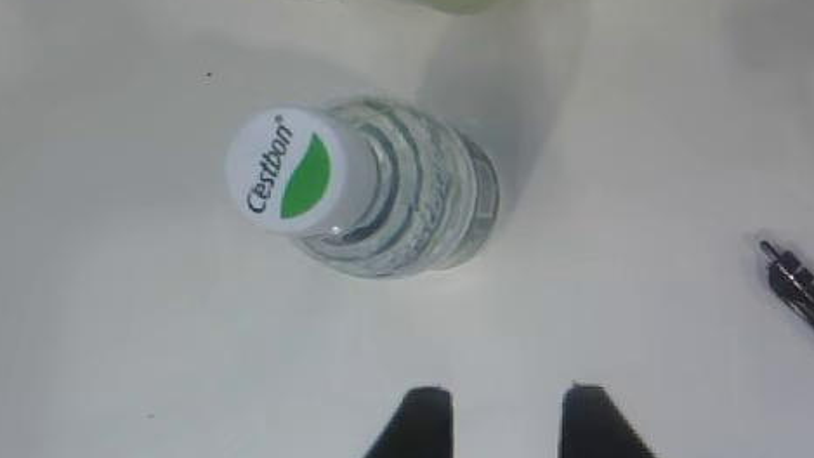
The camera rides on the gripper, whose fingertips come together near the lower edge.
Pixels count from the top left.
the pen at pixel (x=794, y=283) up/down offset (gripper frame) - down by 0.074m
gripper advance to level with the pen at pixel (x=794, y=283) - 0.216m
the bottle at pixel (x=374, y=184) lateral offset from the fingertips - left by 0.033m
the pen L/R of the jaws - right
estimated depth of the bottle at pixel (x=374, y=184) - 0.219m
